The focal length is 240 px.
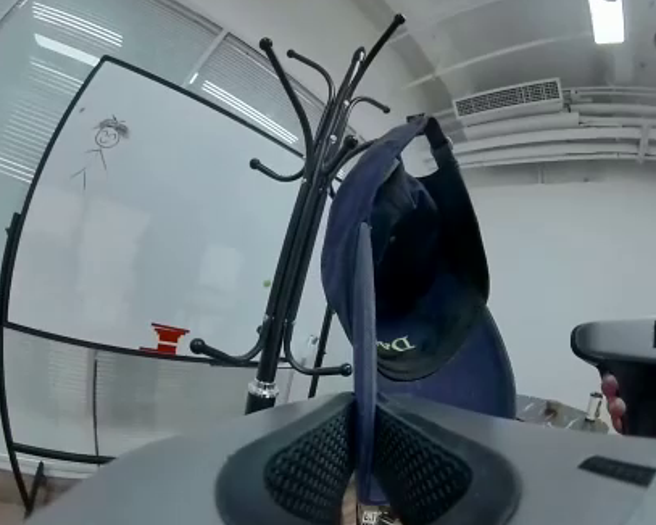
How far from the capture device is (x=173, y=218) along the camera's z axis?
71.9 cm

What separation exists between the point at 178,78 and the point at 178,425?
1717mm

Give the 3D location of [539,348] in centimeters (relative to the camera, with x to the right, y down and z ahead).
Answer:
(154.9, 63.8, 133.9)

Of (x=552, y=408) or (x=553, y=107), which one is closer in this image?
(x=552, y=408)

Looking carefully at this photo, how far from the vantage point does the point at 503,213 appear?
6.150ft

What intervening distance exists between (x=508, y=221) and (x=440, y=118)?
4.213 feet

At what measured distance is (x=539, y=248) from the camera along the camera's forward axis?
1561mm

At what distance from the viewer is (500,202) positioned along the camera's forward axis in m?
1.926

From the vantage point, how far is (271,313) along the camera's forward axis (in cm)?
38.3

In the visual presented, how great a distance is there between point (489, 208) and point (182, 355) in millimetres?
2510

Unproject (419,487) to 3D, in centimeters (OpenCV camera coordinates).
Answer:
(3.0, 8.0, 6.3)

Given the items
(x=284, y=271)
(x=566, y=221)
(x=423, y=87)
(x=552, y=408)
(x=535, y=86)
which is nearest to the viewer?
(x=284, y=271)

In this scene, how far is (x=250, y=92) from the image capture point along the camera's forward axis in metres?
1.178

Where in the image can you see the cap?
[419,264]

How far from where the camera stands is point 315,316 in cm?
105.3

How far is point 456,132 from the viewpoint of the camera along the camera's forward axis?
6.906 ft

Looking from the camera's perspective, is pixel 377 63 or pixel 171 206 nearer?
pixel 171 206

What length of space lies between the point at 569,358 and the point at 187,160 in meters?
2.423
